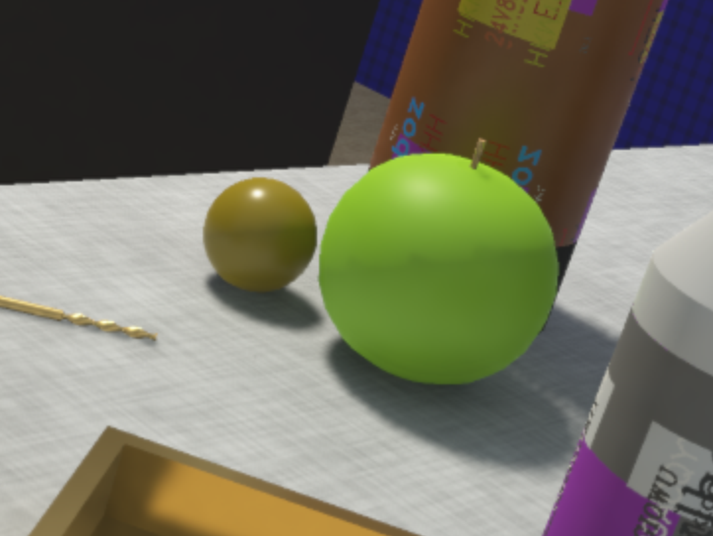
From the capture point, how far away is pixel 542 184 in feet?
2.270

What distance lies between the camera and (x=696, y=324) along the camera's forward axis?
0.472 metres

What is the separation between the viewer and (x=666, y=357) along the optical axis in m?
0.478

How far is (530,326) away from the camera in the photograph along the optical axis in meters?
0.629

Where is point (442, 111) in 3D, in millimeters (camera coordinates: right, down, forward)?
(32, -58, 690)

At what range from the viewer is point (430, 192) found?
0.618 meters

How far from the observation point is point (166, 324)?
0.633m

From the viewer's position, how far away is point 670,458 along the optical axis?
48.0 centimetres

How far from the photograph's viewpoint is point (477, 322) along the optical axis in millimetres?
614

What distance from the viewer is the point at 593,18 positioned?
66.9 centimetres

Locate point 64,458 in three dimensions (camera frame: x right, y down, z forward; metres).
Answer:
(-0.082, 0.054, 0.524)

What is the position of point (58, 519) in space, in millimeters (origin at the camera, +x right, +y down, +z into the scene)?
(-71, 60, 442)
